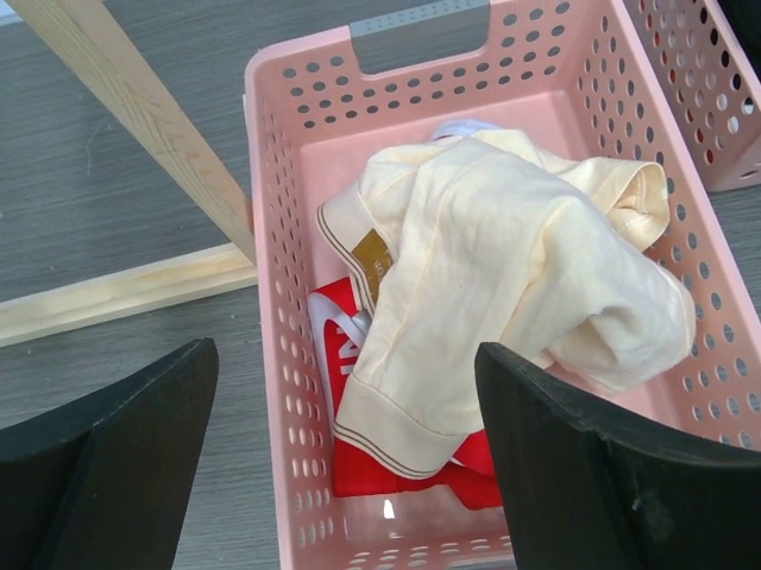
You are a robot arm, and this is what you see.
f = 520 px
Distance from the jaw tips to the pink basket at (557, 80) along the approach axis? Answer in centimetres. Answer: ~24 centimeters
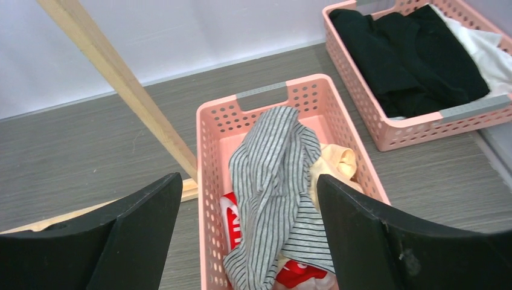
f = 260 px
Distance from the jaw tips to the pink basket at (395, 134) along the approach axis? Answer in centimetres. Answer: ~16 centimeters
